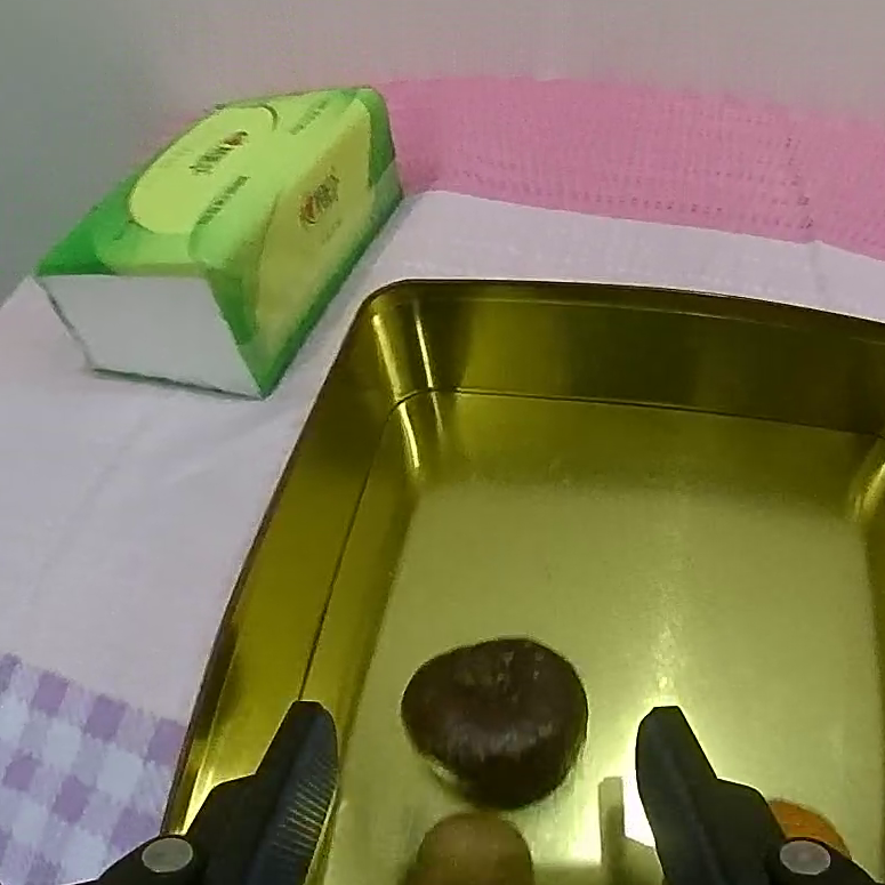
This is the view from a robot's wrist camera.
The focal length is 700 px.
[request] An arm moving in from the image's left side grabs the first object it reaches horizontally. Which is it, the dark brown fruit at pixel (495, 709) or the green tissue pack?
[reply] the green tissue pack
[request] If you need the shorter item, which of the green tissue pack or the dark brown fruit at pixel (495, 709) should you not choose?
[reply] the green tissue pack
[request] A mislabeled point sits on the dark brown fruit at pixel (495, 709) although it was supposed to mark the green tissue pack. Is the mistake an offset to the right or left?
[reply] right
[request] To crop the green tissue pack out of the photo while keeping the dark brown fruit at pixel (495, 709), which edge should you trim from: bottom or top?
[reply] top
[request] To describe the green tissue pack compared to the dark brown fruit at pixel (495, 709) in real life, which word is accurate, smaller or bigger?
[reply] bigger
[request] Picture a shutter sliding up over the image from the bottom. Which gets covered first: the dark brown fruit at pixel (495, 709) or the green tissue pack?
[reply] the dark brown fruit
